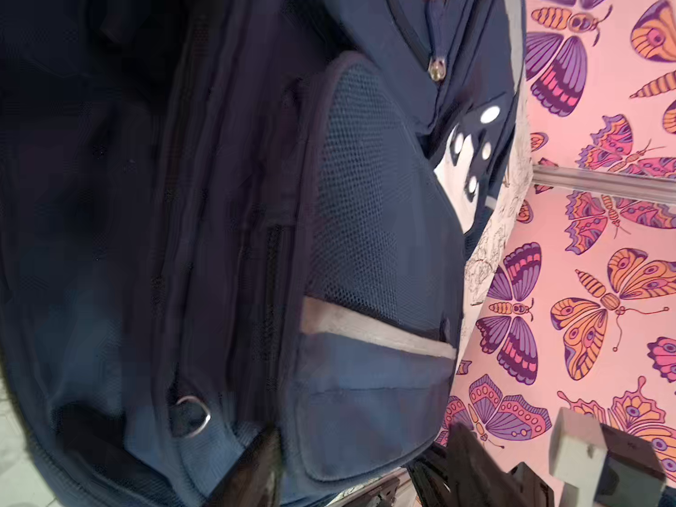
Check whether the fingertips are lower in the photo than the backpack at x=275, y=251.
Yes.
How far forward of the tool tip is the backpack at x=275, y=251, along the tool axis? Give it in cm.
Approximately 2.5 centimetres.
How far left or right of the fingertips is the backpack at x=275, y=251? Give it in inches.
Looks like 1.2 inches left.
